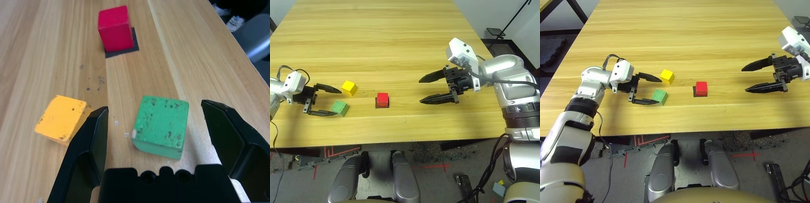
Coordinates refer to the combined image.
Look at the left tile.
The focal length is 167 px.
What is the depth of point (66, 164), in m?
0.070
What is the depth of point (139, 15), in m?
0.271
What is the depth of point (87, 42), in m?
0.259
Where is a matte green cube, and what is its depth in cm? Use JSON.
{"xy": [160, 125], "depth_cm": 12.8}
